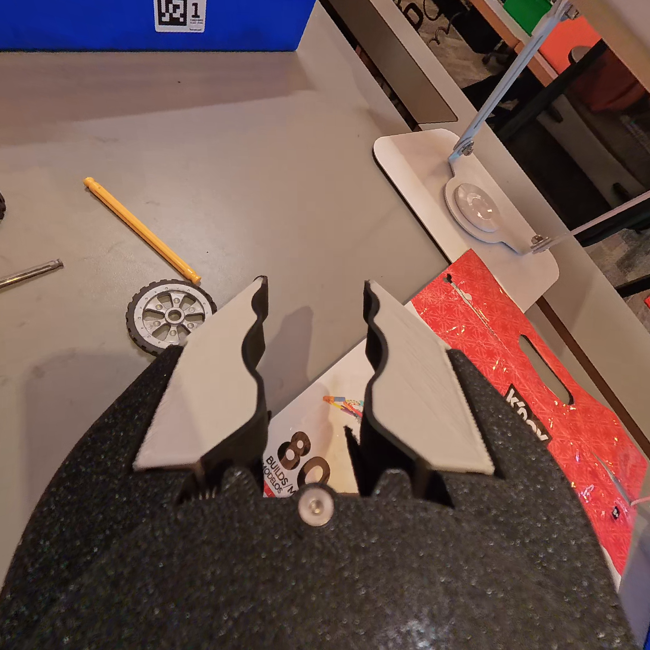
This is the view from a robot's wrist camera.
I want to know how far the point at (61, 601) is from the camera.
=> about 44 mm
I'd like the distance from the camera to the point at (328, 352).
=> about 201 mm
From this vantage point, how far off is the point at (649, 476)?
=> about 290 mm
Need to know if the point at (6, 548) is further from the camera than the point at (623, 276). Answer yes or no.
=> no
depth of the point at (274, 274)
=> about 205 mm
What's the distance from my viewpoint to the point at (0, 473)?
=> about 121 mm
